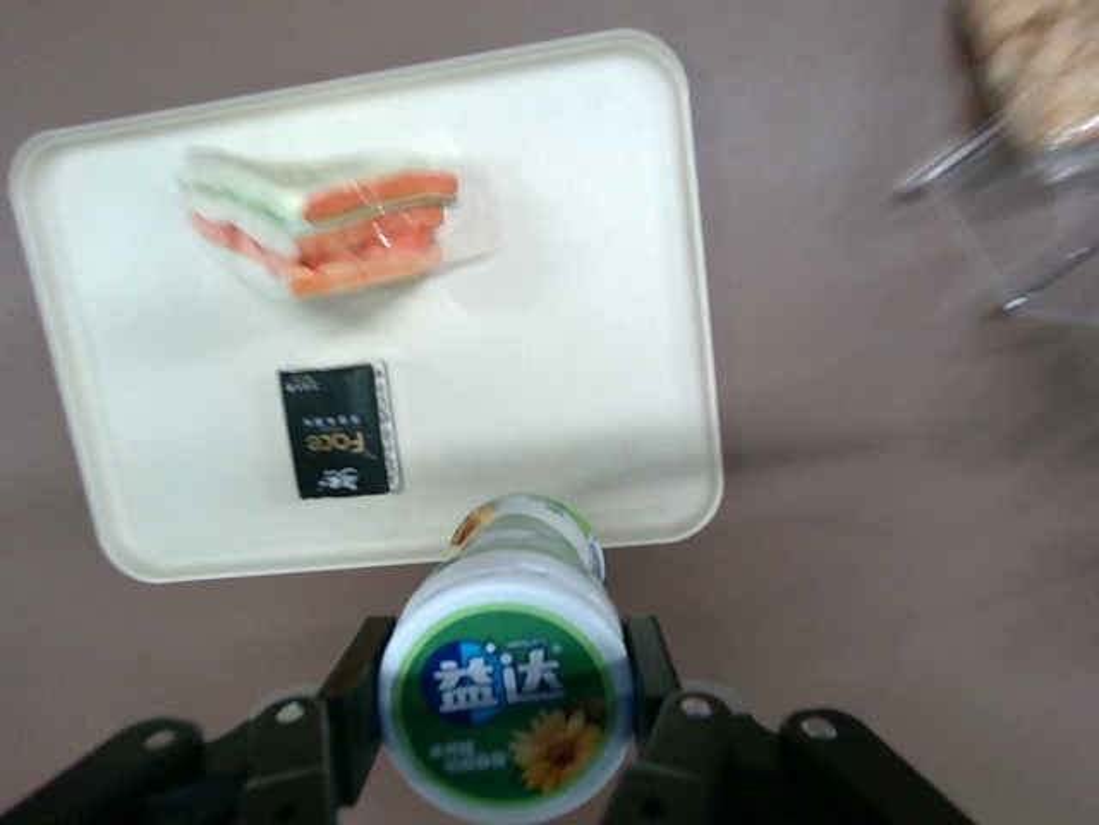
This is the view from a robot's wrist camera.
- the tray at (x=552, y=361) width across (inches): 11
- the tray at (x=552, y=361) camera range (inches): 15
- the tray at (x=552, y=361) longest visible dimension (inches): 16
